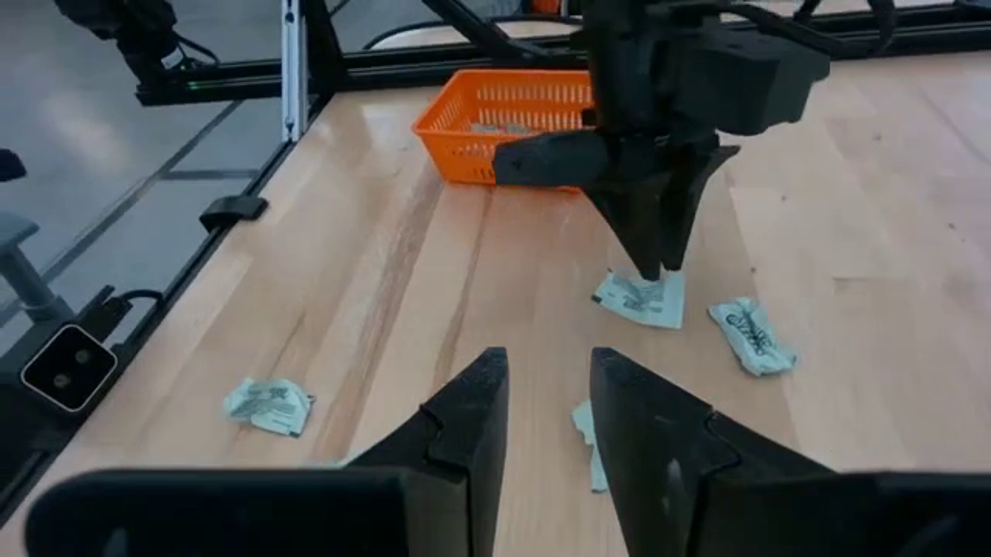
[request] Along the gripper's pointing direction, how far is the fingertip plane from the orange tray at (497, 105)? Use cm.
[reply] Approx. 40.9 cm.
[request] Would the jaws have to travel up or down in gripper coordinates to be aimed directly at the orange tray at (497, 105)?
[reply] Up.
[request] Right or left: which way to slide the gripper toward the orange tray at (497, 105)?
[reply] Left.
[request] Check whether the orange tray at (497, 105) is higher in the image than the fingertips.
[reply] Yes.
